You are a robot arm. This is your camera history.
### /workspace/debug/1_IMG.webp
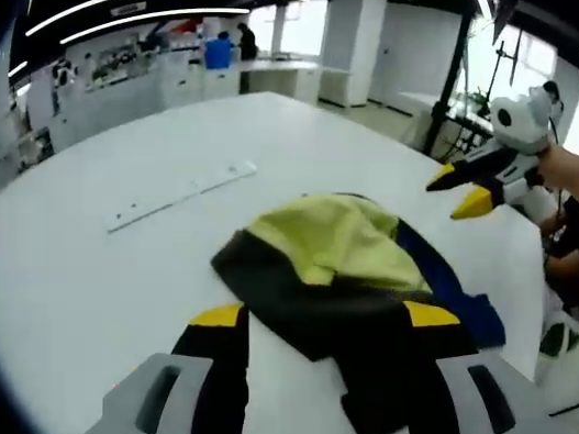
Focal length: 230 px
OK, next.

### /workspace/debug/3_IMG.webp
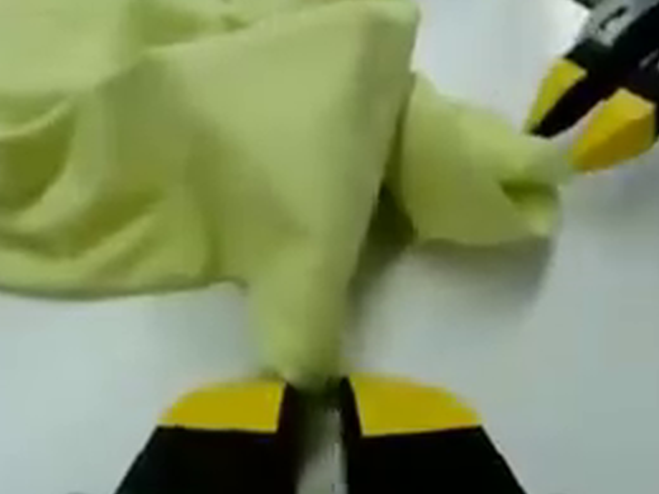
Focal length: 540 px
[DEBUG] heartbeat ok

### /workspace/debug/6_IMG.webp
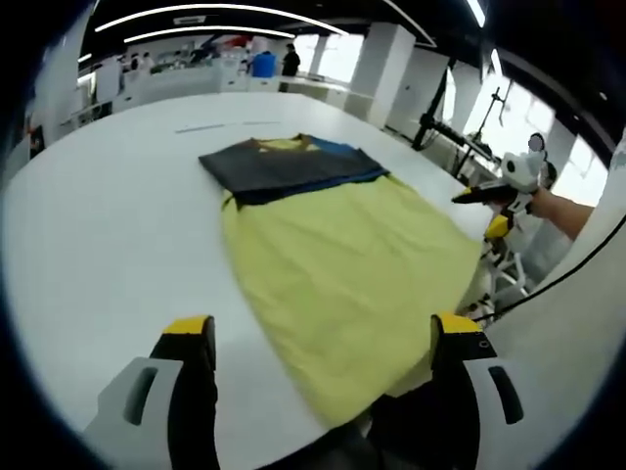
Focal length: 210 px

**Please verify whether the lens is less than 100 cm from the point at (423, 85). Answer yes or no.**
No

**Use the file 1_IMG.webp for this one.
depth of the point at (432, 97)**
204.3 cm

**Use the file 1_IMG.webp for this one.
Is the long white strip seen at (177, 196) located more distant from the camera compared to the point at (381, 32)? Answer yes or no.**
No

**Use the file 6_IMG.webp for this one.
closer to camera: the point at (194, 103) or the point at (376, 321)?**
The point at (376, 321)

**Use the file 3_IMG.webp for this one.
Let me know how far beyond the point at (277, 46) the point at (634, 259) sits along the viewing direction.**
7.9 cm

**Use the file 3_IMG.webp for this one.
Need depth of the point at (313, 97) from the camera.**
13.1 cm

